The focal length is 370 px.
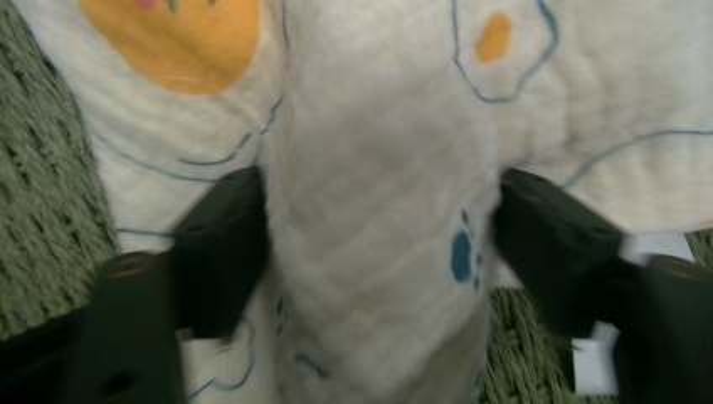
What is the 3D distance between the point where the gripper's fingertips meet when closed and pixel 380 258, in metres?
0.031

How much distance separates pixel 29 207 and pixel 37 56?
4.2cm

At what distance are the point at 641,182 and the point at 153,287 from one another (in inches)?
4.60

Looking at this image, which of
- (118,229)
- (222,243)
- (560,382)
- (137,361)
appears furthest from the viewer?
(560,382)

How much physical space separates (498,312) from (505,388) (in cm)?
3.7

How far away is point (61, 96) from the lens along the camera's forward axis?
3.90 inches

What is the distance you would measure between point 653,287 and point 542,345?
0.062 meters

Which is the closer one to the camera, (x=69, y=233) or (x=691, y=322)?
(x=691, y=322)

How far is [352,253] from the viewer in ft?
0.276

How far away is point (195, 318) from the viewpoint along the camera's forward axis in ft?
0.239

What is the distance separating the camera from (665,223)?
96mm

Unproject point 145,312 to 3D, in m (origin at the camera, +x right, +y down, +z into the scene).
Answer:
(-0.034, 0.018, 0.059)

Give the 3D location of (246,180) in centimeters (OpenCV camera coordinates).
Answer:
(-2.7, -0.5, 9.1)

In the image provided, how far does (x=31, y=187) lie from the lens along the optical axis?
102 millimetres

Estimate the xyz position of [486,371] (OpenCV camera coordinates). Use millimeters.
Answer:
(40, 52, 112)

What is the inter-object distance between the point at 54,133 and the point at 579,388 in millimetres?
172

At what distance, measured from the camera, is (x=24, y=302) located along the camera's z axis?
0.109 m

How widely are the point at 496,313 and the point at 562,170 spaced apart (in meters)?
0.042

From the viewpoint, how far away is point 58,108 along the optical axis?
0.324ft

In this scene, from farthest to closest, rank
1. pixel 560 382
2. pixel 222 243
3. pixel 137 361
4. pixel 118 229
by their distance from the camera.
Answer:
pixel 560 382, pixel 118 229, pixel 222 243, pixel 137 361

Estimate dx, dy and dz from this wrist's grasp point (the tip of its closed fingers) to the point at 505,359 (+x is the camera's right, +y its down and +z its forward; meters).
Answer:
(0.037, 0.048, 0.003)

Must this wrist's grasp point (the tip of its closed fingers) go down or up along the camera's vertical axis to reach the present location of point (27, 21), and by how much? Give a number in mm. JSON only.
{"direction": "up", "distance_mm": 49}

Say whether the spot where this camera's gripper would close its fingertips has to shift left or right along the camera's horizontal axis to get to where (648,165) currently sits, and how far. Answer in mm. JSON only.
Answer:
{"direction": "right", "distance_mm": 67}

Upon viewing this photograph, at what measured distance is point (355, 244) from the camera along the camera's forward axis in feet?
0.276

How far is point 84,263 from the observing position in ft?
0.353

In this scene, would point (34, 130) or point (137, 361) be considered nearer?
point (137, 361)

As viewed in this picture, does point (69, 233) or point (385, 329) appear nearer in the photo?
point (385, 329)
